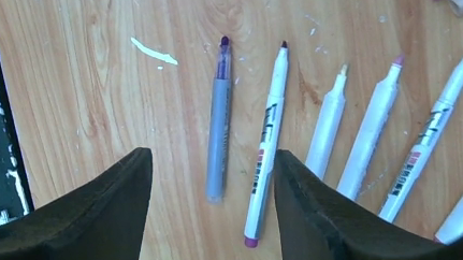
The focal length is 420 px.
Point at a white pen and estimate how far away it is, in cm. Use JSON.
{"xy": [277, 91], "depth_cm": 25.1}
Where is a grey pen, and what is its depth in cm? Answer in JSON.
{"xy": [219, 116], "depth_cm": 25.9}
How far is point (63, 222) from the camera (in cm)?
8.2
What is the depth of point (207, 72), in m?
0.264
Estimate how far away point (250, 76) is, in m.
0.260
